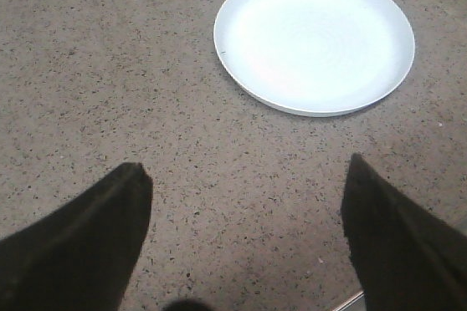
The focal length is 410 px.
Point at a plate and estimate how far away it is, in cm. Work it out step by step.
Location: (310, 39)
Opposite edges: (214, 42), (413, 42)
Size in the image = 413 - 214 = 199 px
True size ≈ 18.1 cm
Distance from the camera = focal length · true size / size in the image = 410 · 18.1 / 199 = 37.3 cm
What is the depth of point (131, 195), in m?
0.104
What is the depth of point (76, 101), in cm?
35.4
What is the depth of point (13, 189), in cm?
30.6
